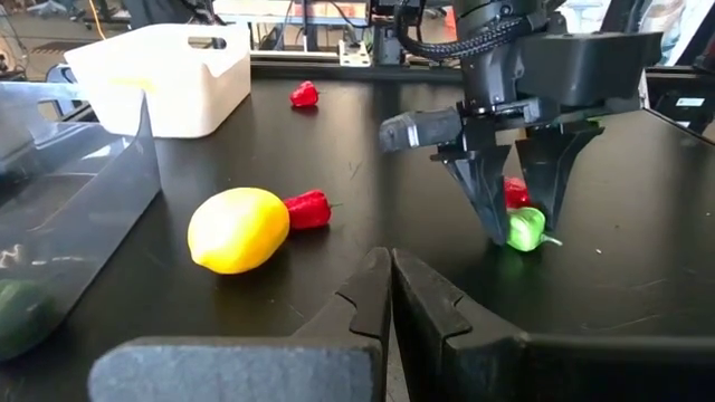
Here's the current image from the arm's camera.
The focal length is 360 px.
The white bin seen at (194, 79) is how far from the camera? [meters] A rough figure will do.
0.36 m

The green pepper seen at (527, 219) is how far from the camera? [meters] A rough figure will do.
0.25 m

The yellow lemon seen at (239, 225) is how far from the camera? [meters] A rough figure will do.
0.21 m

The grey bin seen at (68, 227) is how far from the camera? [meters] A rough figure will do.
0.19 m

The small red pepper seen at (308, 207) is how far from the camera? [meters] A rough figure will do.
0.26 m

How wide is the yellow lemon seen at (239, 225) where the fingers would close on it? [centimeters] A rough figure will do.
6 cm

